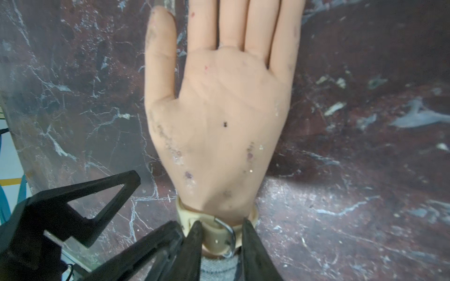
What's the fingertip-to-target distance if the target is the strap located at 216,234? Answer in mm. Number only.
5

